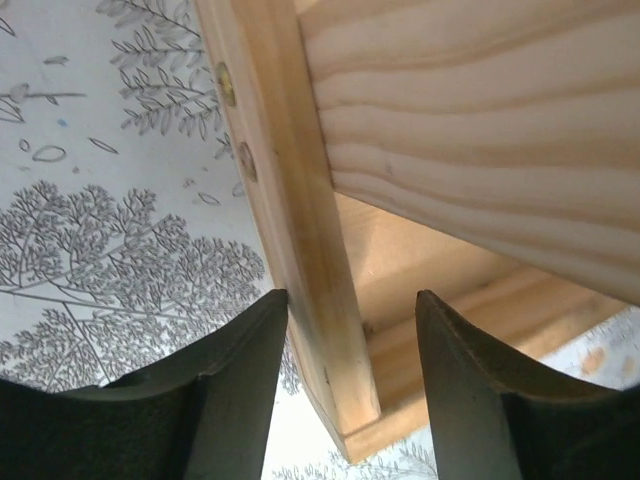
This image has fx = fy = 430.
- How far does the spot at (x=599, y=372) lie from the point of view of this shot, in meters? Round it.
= 0.28
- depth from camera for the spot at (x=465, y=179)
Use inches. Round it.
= 3
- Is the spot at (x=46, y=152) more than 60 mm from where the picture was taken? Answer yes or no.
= Yes
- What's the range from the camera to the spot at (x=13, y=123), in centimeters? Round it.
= 14
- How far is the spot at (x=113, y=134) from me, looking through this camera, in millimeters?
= 146
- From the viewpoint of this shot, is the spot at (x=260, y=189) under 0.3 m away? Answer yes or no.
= Yes
